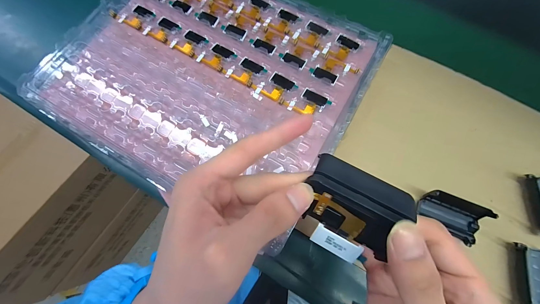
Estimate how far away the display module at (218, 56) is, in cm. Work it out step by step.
Edge pixels: (225, 47), (210, 67)
Actual size: about 3.2 cm
Apparent size = sqrt((225 - 210)^2 + (67 - 47)^2) = 25 px
Focal length: about 230 px
Distance = focal length * actual size / apparent size = 230 * 3.2 / 25 = 29.4 cm
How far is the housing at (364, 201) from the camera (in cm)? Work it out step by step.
Edge pixels: (314, 171), (415, 222)
Actual size: about 7.2 cm
Apparent size = sqrt((415 - 314)^2 + (222 - 171)^2) = 113 px
Distance = focal length * actual size / apparent size = 230 * 7.2 / 113 = 14.7 cm
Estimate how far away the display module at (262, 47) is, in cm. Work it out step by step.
Edge pixels: (253, 41), (274, 50)
Actual size: about 3.0 cm
Apparent size = sqrt((274 - 253)^2 + (50 - 41)^2) = 23 px
Distance = focal length * actual size / apparent size = 230 * 3.0 / 23 = 30.0 cm
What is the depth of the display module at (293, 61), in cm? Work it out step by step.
Edge pixels: (283, 55), (304, 65)
Actual size: about 3.0 cm
Apparent size = sqrt((304 - 283)^2 + (65 - 55)^2) = 23 px
Distance = focal length * actual size / apparent size = 230 * 3.0 / 23 = 30.0 cm
